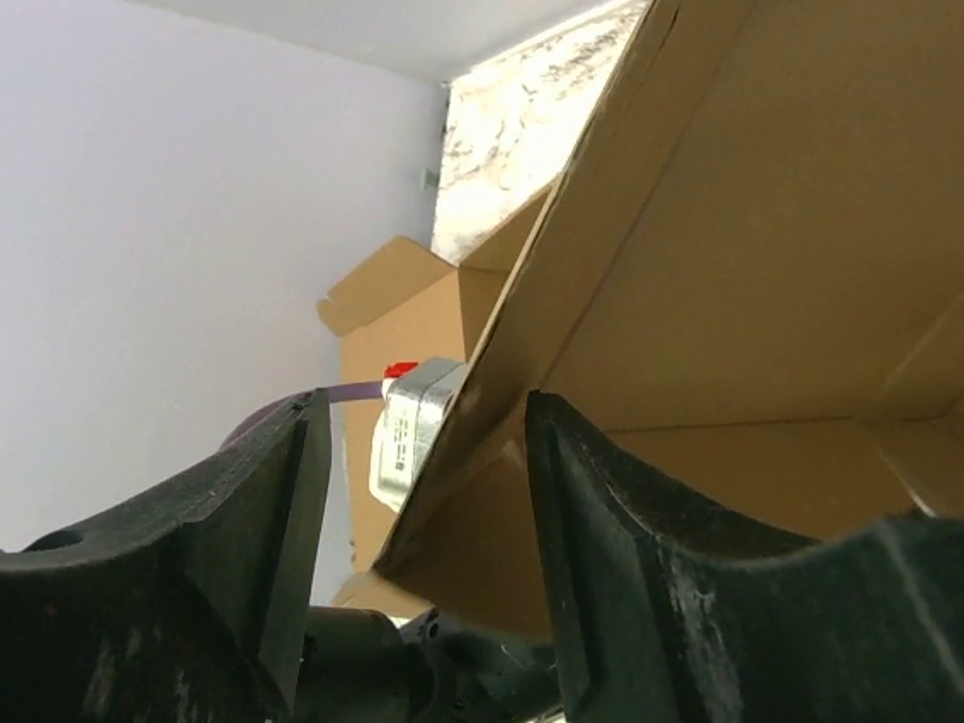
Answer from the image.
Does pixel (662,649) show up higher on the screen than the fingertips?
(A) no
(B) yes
(A) no
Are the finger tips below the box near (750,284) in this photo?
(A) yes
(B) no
(A) yes
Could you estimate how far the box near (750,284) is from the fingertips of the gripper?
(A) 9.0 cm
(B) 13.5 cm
(A) 9.0 cm
